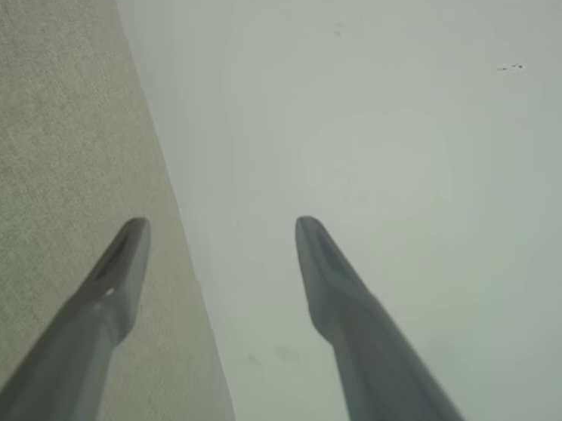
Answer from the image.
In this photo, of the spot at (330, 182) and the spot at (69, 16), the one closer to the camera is the spot at (69, 16).
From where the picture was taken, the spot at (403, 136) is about 25.7 inches away.
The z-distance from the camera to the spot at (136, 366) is 10.9 inches.
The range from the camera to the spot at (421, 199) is 28.4 inches.
